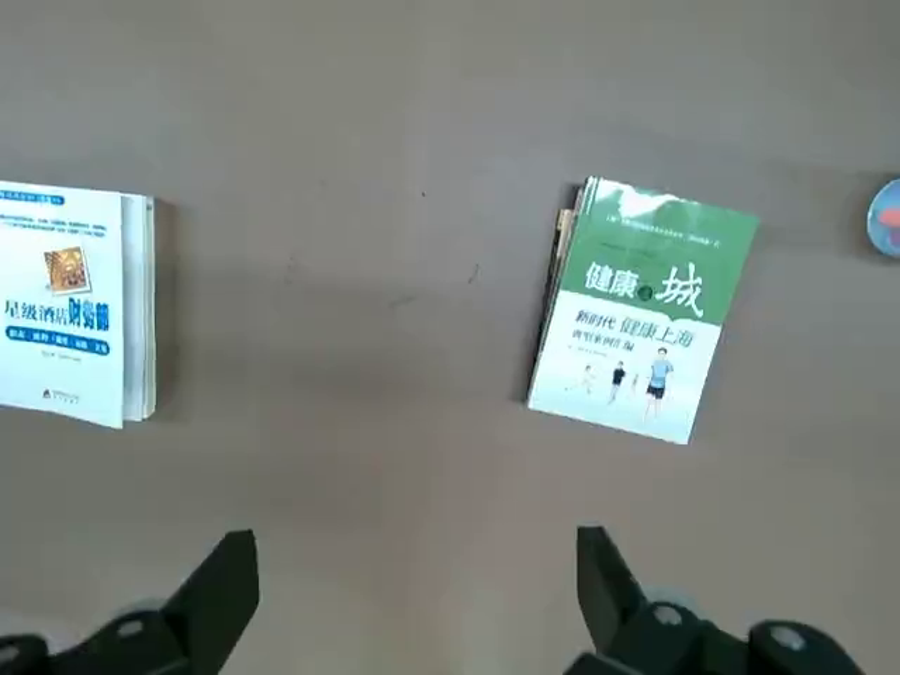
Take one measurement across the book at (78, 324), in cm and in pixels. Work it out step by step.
True span ~ 23.7 cm
Edge pixels: (78, 189), (78, 418)
Span in pixels = 418 - 189 = 229 px
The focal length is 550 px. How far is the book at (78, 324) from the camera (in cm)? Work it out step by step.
Distance = focal length * true span / span in pixels = 550 * 23.7 / 229 = 56.9 cm
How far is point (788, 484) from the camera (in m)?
0.62
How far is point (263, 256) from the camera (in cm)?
57.8
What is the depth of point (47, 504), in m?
0.63
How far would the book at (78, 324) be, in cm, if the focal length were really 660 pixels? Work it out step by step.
Distance = focal length * true span / span in pixels = 660 * 23.7 / 229 = 68.3 cm
